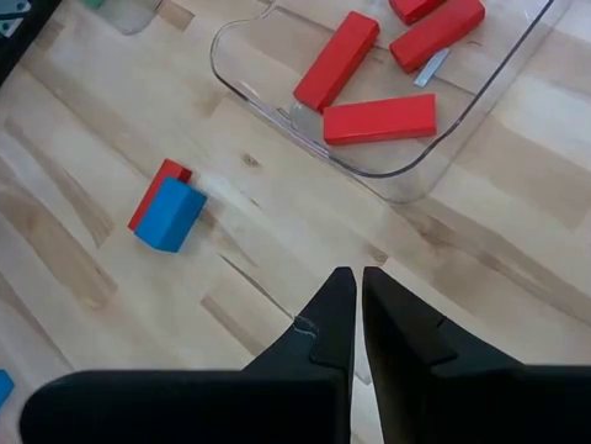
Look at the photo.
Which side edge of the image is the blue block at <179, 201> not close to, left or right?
Right.
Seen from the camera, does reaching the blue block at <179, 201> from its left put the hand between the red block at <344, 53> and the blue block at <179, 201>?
No.
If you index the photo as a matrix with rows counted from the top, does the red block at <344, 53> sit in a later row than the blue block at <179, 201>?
No.
